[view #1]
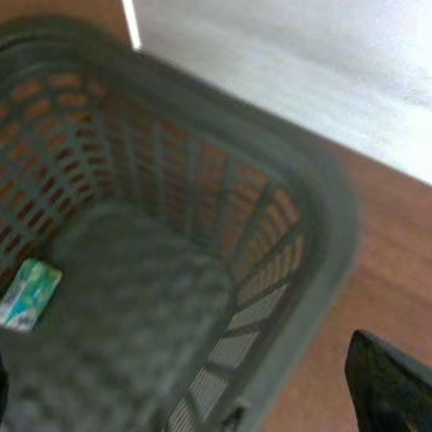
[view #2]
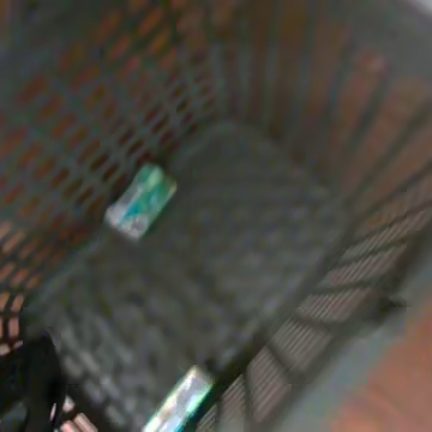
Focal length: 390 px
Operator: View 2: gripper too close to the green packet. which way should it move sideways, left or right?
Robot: Right.
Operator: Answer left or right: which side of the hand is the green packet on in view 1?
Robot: Left.
